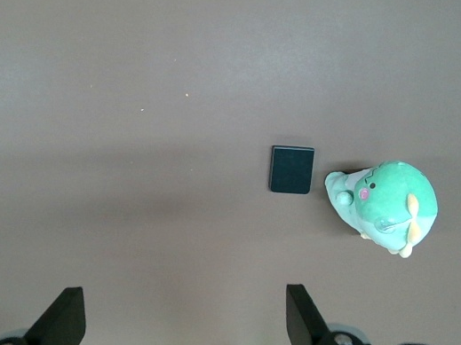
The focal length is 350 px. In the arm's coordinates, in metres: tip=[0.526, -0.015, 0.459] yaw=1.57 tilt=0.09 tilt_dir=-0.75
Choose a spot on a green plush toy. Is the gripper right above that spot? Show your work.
Green plush toy: at (386, 201)
Where the gripper would land: (215, 153)
Gap right in the image ≈ 0.231 m
Gap up in the image ≈ -0.041 m
Image right, in the arm's axes = (cos(yaw), sin(yaw)) = (cos(1.57), sin(1.57)) = (0.001, 1.000)
Image up, in the arm's axes = (-sin(yaw), cos(yaw)) = (-1.000, 0.001)
Move = gap right × image right + gap up × image up = 0.231 × (0.001, 1.000) + (-0.041) × (-1.000, 0.001) = (0.041, 0.231) m
New position = tip + move = (0.526, -0.015) + (0.041, 0.231) = (0.567, 0.216) m
Length of the move = √(0.041² + 0.231²) = 0.235 m
Lined up (within 0.02 m)? 0.235 ≥ 0.02, so no
